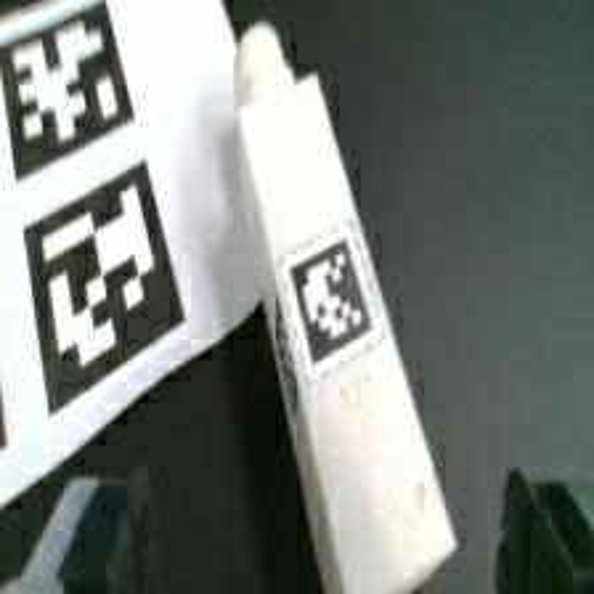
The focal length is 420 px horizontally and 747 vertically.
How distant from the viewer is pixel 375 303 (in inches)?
5.21

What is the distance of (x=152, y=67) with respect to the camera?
0.639ft

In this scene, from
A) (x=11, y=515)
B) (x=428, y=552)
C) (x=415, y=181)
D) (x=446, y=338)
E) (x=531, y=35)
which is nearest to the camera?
(x=428, y=552)

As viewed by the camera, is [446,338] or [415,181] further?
[415,181]

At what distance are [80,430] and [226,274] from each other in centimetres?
5.9

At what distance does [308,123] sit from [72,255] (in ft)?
0.313

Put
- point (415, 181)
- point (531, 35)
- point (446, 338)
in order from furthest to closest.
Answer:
point (531, 35)
point (415, 181)
point (446, 338)

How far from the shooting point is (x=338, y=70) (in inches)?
7.98

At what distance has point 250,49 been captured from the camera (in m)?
0.165

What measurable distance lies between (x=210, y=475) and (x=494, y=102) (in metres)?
0.162

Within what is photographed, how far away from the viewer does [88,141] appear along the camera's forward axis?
7.06 inches

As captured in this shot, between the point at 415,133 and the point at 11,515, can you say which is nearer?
the point at 11,515

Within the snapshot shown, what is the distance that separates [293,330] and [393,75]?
0.365 ft

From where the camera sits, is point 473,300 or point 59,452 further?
point 473,300

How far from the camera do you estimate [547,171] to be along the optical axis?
191 millimetres

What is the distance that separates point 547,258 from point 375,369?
98mm

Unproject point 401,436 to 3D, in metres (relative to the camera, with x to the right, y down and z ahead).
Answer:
(0.029, 0.023, 0.120)

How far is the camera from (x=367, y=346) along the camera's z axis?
0.128m

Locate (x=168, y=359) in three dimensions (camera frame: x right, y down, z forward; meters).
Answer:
(-0.048, 0.014, 0.153)

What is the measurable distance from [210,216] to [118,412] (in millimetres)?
56

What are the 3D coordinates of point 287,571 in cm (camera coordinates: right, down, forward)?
(-0.4, 5.0, 13.4)

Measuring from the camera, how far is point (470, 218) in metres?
0.181

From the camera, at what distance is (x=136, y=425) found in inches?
5.72
